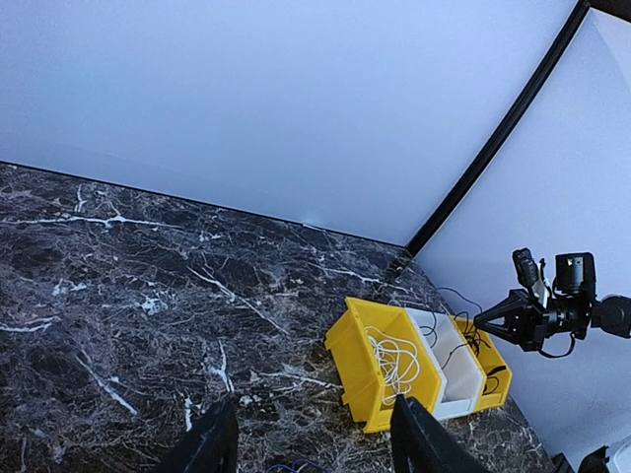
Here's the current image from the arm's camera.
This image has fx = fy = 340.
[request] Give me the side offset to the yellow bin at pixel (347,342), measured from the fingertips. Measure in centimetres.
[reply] right 5.0
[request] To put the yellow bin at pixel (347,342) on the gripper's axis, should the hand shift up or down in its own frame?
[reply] down
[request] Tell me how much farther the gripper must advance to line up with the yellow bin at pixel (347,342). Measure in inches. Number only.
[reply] 11.2
